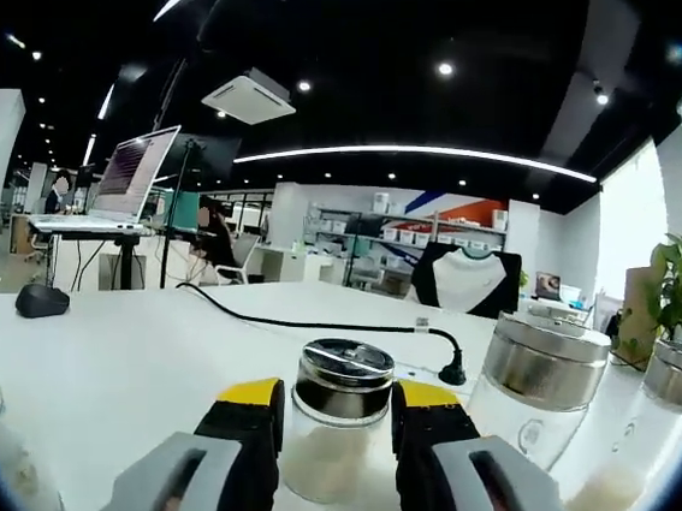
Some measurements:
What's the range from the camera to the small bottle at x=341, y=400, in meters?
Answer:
0.088
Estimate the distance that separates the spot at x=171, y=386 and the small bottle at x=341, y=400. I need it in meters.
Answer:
0.170
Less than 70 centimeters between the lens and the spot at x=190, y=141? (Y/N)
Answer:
N.
